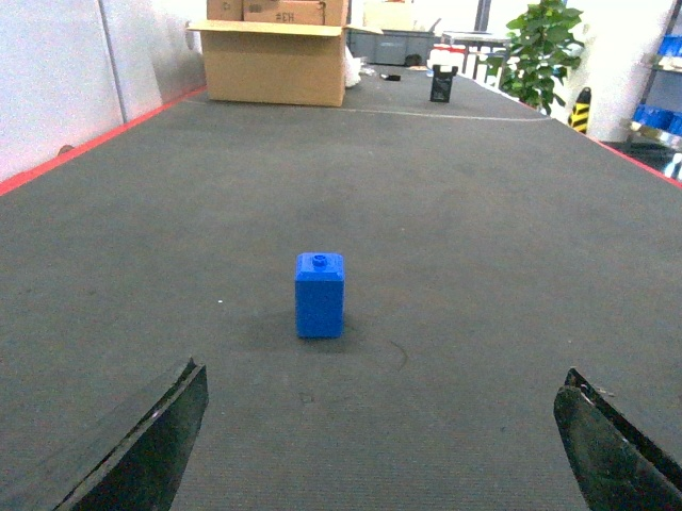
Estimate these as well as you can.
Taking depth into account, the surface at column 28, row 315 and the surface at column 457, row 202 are 64 centimetres apart.
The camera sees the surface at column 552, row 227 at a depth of 70 centimetres.
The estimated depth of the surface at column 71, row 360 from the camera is 39 centimetres.
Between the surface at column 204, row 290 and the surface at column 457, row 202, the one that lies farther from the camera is the surface at column 457, row 202.
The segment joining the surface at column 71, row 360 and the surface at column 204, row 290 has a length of 15 centimetres.
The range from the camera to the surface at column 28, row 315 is 44 centimetres.
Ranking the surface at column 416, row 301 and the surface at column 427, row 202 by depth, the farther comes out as the surface at column 427, row 202.
